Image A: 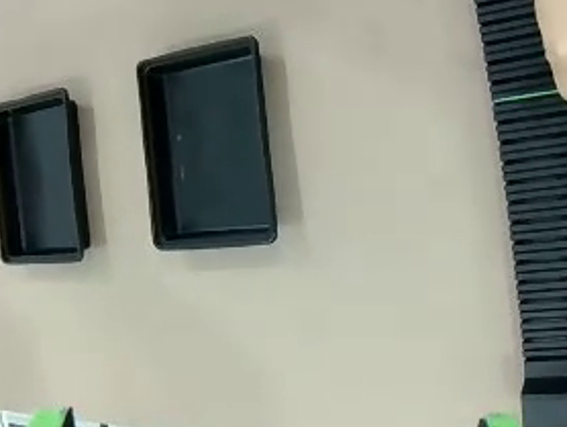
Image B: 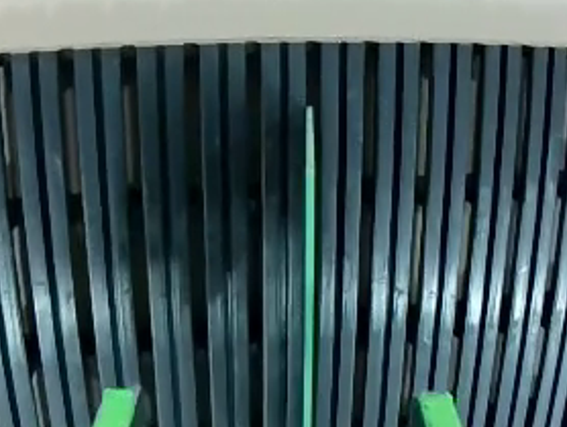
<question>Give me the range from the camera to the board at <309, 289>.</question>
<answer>About 19.9 cm</answer>
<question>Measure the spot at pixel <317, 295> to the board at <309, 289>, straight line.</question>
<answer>About 0.8 cm</answer>
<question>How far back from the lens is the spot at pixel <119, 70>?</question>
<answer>About 17.7 cm</answer>
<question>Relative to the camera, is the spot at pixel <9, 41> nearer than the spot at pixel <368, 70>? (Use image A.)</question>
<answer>No</answer>
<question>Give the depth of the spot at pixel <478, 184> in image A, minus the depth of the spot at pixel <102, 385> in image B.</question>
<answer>39.1 cm</answer>
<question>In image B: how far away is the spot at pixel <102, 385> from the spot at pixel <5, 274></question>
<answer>About 4.3 cm</answer>
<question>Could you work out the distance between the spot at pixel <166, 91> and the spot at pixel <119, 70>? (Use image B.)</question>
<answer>About 1.3 cm</answer>
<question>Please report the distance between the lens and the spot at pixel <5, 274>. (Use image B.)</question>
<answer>About 18.6 cm</answer>
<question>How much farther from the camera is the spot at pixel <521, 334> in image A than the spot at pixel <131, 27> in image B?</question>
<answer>38.8 cm</answer>
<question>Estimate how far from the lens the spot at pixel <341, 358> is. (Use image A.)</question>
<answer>About 66.7 cm</answer>
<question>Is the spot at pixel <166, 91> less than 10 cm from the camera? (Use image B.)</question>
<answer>No</answer>
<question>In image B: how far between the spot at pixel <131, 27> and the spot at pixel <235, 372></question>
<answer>About 10.3 cm</answer>
